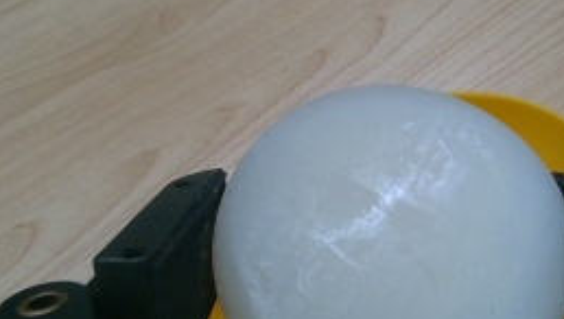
- camera-to-surface at [409, 193] distance: 76 mm.
- distant one of the surface at [64, 254], the shallow round orange-yellow plastic dish at pixel [543, 132]: The surface at [64, 254].
- camera depth of the surface at [418, 298]: 69 mm.
- the surface at [484, 213] vs the surface at [339, 31] farther: The surface at [339, 31].
- the surface at [477, 20] depth estimate: 211 mm.
- measured depth of the surface at [280, 92]: 203 mm.
